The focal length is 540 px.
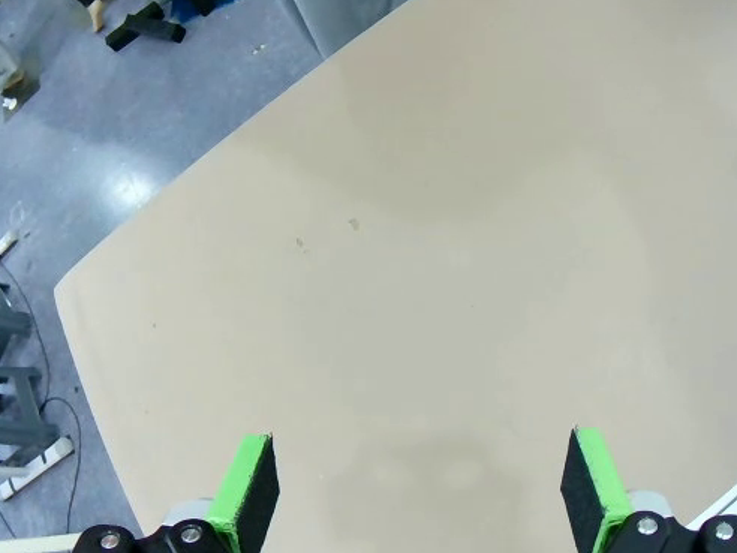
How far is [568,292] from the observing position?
442mm

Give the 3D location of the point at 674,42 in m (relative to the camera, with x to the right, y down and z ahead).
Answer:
(0.317, -0.232, 0.455)

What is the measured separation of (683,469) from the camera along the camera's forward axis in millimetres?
378

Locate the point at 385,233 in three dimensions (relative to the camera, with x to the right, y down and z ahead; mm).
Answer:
(16, -40, 503)

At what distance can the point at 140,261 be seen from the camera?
1.917ft

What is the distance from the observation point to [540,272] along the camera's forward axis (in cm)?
45.3

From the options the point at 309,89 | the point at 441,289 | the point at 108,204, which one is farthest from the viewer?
the point at 108,204

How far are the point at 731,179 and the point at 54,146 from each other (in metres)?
2.328

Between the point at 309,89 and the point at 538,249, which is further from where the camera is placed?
the point at 309,89

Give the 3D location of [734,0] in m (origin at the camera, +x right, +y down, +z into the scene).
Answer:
(0.409, -0.292, 0.441)

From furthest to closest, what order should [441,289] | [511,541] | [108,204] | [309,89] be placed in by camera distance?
[108,204] → [309,89] → [441,289] → [511,541]

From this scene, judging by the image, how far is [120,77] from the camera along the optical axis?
1.944 m

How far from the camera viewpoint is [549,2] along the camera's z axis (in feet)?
1.659

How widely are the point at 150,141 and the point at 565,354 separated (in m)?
1.740

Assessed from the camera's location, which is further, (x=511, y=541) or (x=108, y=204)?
(x=108, y=204)

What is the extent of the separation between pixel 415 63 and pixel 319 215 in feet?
0.621

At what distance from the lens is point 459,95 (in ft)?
1.681

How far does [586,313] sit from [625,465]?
132mm

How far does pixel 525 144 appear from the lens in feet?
1.581

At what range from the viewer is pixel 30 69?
2206 millimetres

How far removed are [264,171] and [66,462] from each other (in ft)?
5.221

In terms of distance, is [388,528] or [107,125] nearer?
[388,528]

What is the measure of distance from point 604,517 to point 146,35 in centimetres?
227.2
